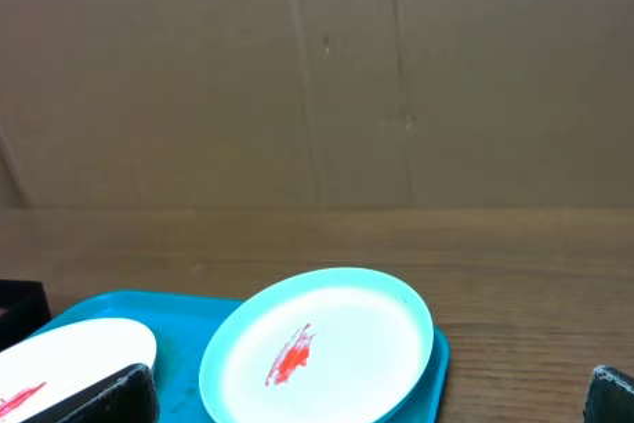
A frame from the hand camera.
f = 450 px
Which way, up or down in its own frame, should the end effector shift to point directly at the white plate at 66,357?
down
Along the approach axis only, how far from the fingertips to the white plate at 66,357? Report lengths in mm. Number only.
257
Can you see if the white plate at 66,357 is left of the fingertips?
yes
